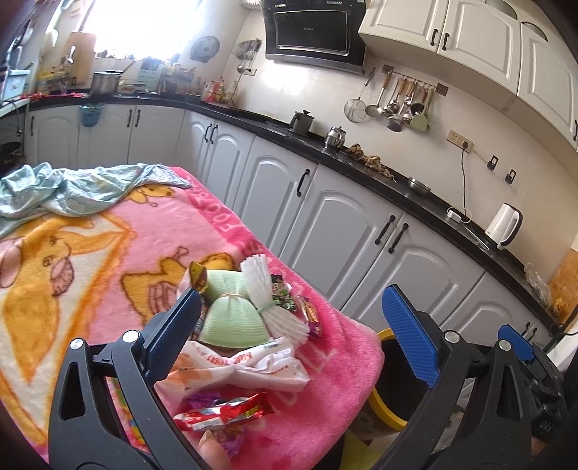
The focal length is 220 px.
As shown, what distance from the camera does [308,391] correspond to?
0.227 meters

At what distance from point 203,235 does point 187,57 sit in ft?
6.953

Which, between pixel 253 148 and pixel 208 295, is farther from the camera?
pixel 253 148

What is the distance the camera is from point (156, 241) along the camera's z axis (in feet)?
1.159

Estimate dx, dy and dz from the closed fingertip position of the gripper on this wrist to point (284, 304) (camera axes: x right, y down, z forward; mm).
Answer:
(-7, 85, 213)

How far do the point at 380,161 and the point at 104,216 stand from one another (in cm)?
134.6

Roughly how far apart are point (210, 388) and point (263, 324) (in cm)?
11.6

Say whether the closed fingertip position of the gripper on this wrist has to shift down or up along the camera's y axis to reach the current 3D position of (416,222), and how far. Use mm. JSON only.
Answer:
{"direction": "up", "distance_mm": 61}

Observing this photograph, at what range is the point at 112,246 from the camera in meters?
0.293

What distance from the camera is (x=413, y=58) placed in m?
0.818

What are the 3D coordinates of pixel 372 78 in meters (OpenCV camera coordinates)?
(0.538, -0.975, 1.119)

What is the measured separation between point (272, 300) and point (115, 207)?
0.394m

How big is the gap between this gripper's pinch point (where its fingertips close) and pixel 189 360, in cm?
12.9

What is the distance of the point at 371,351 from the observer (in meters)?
0.312

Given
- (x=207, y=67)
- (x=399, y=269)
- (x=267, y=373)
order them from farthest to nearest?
(x=207, y=67), (x=399, y=269), (x=267, y=373)

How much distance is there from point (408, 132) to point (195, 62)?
198.7cm

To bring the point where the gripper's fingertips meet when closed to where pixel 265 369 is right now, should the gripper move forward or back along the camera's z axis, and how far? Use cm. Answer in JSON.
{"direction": "forward", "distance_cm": 7.1}

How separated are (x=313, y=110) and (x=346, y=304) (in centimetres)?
127.9

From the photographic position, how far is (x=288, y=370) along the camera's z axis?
210 millimetres

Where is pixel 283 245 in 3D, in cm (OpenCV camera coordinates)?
(-2.5, 7.4, 107.6)

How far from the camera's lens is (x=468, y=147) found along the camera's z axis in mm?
884

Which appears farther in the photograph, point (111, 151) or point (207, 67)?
point (207, 67)

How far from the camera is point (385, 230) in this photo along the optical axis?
29.80 inches

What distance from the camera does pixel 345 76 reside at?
1215 mm

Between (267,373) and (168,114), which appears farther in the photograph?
(168,114)

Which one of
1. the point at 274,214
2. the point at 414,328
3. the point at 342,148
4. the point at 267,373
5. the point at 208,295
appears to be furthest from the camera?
the point at 342,148

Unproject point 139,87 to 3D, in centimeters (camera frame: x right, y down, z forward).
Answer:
(-126.1, -120.1, 126.3)
